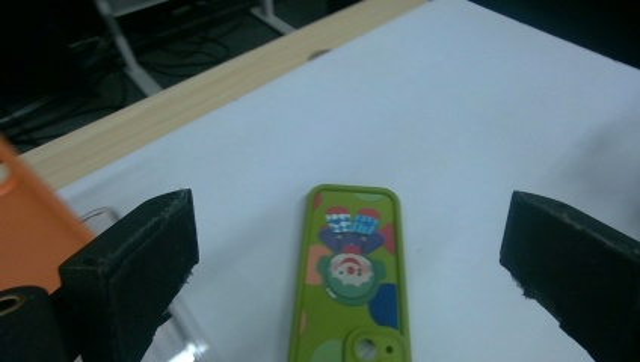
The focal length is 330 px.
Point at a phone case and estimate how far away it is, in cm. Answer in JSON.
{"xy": [349, 328], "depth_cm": 20.9}
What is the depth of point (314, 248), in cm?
24.2
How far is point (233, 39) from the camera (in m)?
1.72
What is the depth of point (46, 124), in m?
1.31
